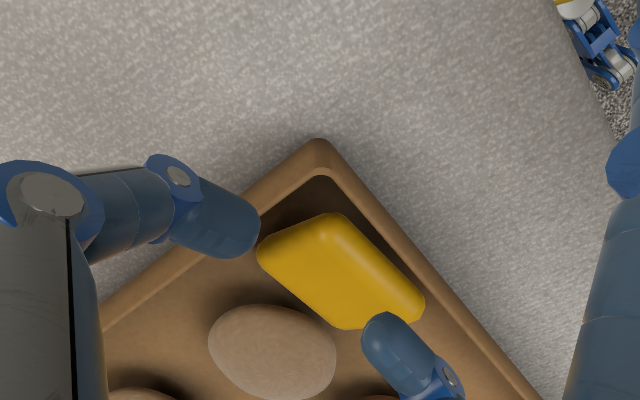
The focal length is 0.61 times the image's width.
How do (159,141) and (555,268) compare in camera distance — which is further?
(555,268)

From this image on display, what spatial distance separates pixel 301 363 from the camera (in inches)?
10.36

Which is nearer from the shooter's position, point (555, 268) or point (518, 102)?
point (518, 102)

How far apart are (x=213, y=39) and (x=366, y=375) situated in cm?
27.4

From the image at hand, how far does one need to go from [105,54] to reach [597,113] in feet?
0.919

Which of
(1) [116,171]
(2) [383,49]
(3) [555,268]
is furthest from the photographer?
(3) [555,268]

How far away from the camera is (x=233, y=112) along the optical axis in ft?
0.735

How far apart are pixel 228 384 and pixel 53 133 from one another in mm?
227

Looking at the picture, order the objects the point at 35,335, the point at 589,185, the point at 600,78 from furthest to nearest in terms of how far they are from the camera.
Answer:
1. the point at 600,78
2. the point at 589,185
3. the point at 35,335

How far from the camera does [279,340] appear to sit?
253mm

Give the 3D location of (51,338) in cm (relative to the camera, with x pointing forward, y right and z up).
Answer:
(4.8, -3.2, -1.7)

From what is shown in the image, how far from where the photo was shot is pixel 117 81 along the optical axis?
0.214 m

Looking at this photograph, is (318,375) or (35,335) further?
(318,375)

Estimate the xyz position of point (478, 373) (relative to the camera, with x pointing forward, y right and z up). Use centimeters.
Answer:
(32.9, 13.2, -14.5)

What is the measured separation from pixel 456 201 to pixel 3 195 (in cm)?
24.1

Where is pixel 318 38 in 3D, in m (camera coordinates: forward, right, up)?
(0.208, -0.001, 0.085)

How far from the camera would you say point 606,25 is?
681 millimetres

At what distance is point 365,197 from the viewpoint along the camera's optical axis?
0.709 ft

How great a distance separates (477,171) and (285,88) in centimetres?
12.9

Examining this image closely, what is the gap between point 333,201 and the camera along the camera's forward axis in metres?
0.249

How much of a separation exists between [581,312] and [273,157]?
0.874 ft

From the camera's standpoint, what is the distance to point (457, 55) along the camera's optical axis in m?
0.215

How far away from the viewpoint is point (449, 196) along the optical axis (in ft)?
0.835
